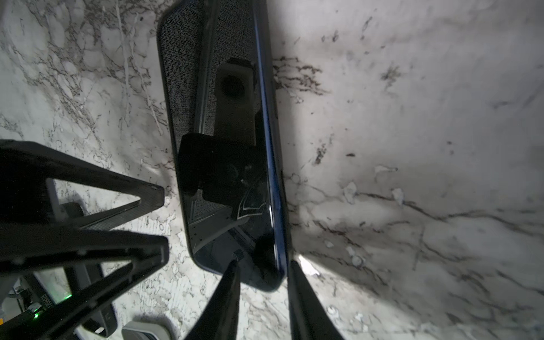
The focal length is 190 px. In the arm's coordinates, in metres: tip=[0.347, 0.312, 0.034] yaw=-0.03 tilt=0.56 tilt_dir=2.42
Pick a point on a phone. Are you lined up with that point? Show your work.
Phone: pixel (223, 147)
Spot straight below the gripper: (269, 262)
Error right in the image: about -0.025 m
Error up in the image: about 0.057 m
Image right, in the arm's axes = (cos(yaw), sin(yaw)) = (cos(-0.03), sin(-0.03)) = (1.000, -0.030)
Image up, in the arm's axes = (-sin(yaw), cos(yaw)) = (0.030, 1.000)
Move = error right * image right + error up * image up = -0.025 * (1.000, -0.030) + 0.057 * (0.030, 1.000) = (-0.023, 0.058) m
Target = tip + move = (0.347, 0.312) + (-0.023, 0.058) = (0.324, 0.370) m
Length of the move = sqrt((-0.023)^2 + 0.058^2) = 0.062 m
Lined up (within 0.02 m)? 0.062 >= 0.02, so no
